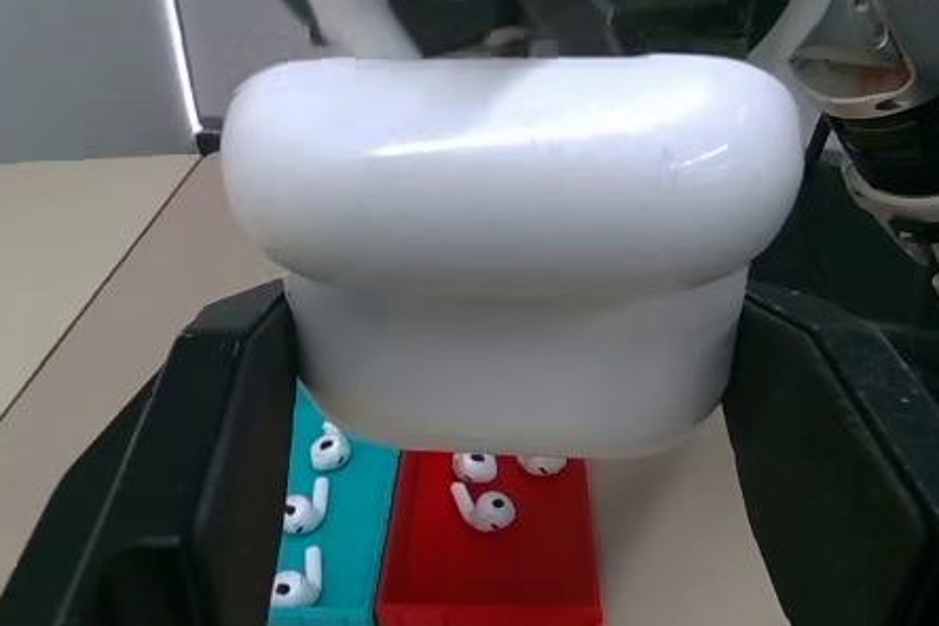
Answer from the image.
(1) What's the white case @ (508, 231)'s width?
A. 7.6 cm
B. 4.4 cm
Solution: B
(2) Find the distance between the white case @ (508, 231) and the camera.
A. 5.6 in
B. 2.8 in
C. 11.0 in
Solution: B
